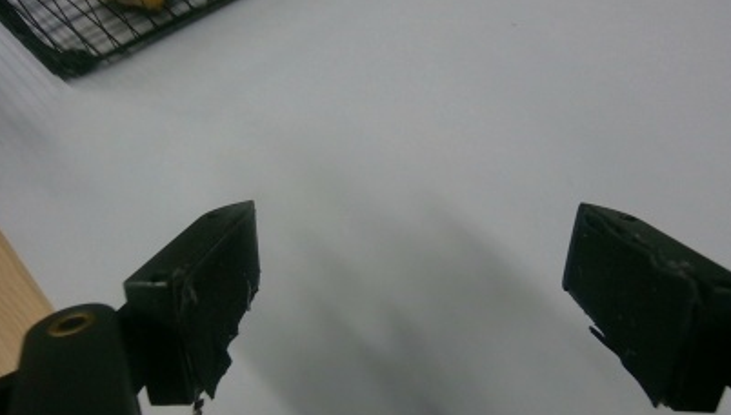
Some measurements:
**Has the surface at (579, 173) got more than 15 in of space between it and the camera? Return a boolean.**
False

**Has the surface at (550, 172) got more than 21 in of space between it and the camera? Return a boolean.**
False

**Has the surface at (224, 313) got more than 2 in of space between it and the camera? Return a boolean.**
True

